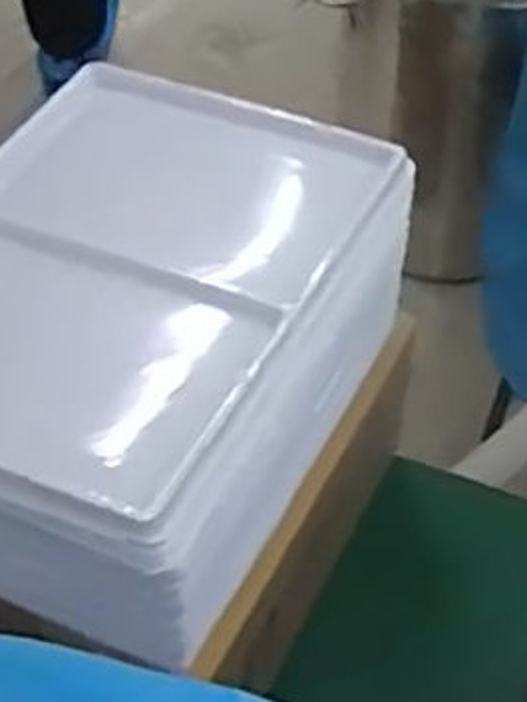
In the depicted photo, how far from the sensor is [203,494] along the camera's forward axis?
0.594m

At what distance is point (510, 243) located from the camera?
112.9 cm

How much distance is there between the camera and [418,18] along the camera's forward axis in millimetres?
1654

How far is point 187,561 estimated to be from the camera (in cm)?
59.7

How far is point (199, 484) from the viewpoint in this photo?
58.8 centimetres

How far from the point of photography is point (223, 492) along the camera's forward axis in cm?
61.4

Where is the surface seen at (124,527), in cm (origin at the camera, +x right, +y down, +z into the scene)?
(-6.7, 8.6, 55.4)

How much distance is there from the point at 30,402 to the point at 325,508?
24.0 cm

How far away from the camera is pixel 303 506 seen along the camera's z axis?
2.438 feet

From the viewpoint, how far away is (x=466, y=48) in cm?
165.3

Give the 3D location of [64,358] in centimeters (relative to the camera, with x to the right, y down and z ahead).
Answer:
(-11.4, 0.6, 67.1)

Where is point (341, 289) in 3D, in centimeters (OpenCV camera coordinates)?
(4.7, -3.6, 68.8)

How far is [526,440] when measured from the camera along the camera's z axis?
102.0 cm
